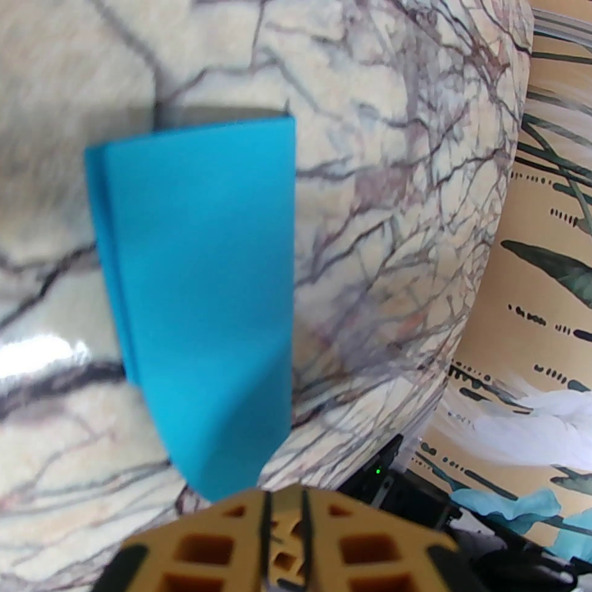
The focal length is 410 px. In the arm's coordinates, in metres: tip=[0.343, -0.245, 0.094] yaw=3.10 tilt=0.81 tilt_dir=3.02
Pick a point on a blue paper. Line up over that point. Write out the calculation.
Blue paper: pixel (193, 210)
Going straight down, the gripper lands at: (99, 340)
Gap right in the image ≈ 0.044 m
Gap up in the image ≈ 0.041 m
Image right, in the arm's axes = (cos(yaw), sin(yaw)) = (cos(3.10), sin(3.10)) = (-0.999, 0.042)
Image up, in the arm's axes = (-sin(yaw), cos(yaw)) = (-0.042, -0.999)
Move = gap right × image right + gap up × image up = 0.044 × (-0.999, 0.042) + 0.041 × (-0.042, -0.999) = (-0.046, -0.039) m
Target = tip + move = (0.343, -0.245) + (-0.046, -0.039) = (0.297, -0.284) m
Length of the move = √((-0.046)² + (-0.039)²) = 0.060 m
Lined up before the move (within 0.02 m)? 0.060 ≥ 0.02, so no
